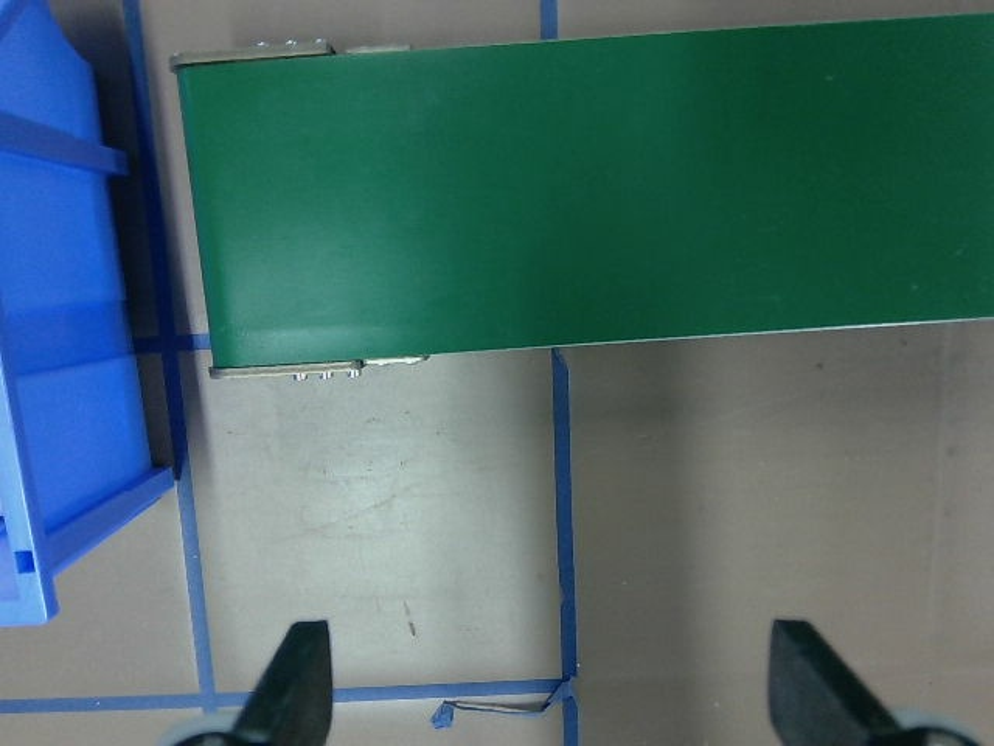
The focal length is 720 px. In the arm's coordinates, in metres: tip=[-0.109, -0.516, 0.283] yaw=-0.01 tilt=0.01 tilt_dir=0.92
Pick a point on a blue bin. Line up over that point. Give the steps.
Blue bin: pixel (78, 474)
Where the gripper would land: (521, 419)
Gap right in the picture ≈ -0.230 m
Gap up in the picture ≈ -0.009 m
Picture right, in the arm's axes = (cos(yaw), sin(yaw)) = (cos(-0.01), sin(-0.01)) = (1.000, -0.010)
Picture up, in the arm's axes = (-sin(yaw), cos(yaw)) = (0.010, 1.000)
Move = gap right × picture right + gap up × picture up = -0.230 × (1.000, -0.010) + (-0.009) × (0.010, 1.000) = (-0.230, -0.007) m
Goal = tip + move = (-0.109, -0.516) + (-0.230, -0.007) = (-0.339, -0.523) m
Distance to move = √((-0.230)² + (-0.007)²) = 0.230 m
Already lined up (within 0.02 m)? 0.230 ≥ 0.02, so no
